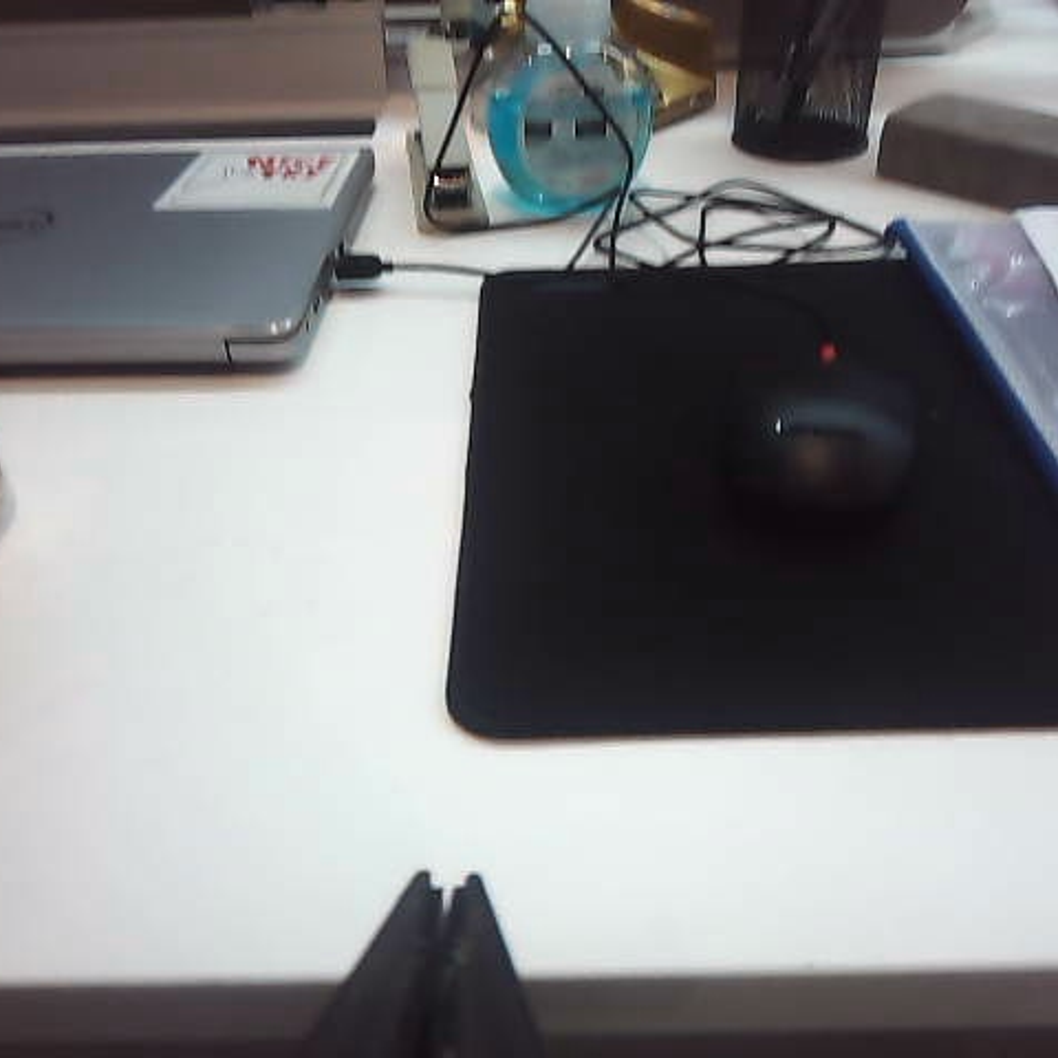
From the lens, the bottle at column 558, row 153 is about 51.9 cm away.
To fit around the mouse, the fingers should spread 5.8 cm.
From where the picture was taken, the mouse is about 31.1 cm away.
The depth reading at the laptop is 45.4 cm.
